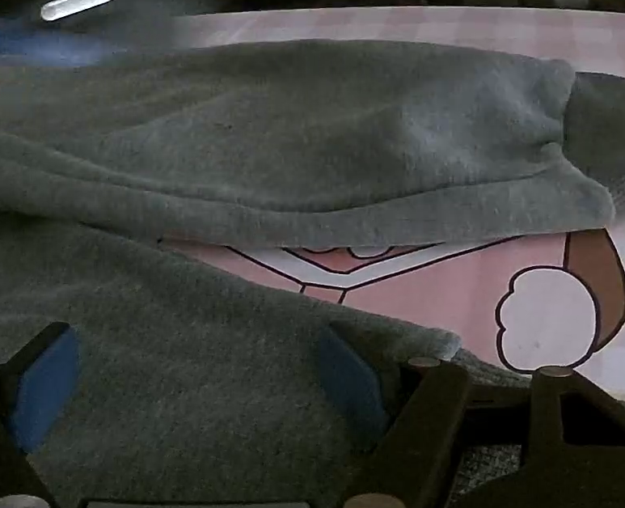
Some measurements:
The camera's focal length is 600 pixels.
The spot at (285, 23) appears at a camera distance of 41.1cm.
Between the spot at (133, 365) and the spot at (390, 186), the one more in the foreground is the spot at (133, 365).
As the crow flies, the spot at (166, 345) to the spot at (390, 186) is 9.9cm.
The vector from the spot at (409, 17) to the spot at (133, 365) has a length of 32.5cm.
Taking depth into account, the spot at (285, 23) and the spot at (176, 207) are 26.2cm apart.
